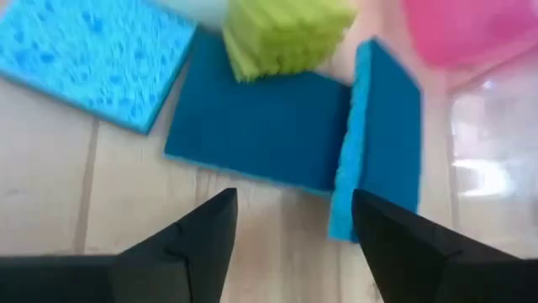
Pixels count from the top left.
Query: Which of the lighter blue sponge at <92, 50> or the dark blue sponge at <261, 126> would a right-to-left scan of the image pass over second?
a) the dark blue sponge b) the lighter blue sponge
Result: b
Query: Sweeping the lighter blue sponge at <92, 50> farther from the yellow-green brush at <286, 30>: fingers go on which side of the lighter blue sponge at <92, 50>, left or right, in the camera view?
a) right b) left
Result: a
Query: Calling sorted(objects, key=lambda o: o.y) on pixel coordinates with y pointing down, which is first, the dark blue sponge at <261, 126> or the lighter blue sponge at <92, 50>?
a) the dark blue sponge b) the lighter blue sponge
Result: b
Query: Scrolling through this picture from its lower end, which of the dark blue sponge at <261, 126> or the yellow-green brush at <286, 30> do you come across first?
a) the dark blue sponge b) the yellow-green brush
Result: a
